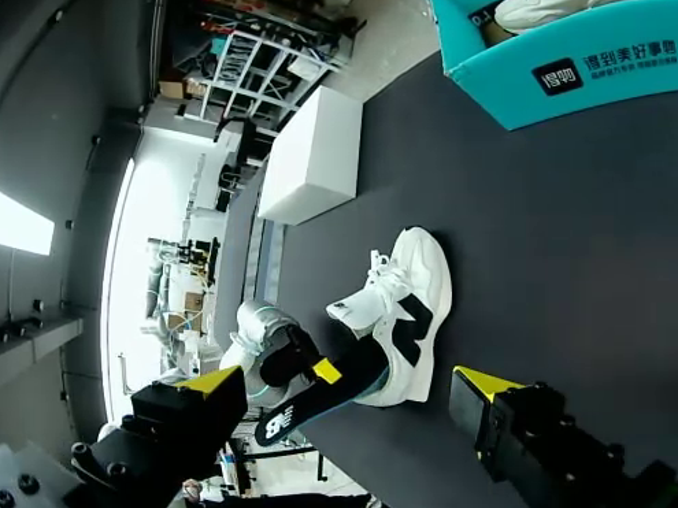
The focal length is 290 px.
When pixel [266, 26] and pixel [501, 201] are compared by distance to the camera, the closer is pixel [501, 201].
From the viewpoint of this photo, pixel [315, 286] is 31.9 in away.
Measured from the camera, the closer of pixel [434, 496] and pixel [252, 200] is pixel [434, 496].
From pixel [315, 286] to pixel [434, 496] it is 24.1 in.
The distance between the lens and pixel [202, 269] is 151.6 in.
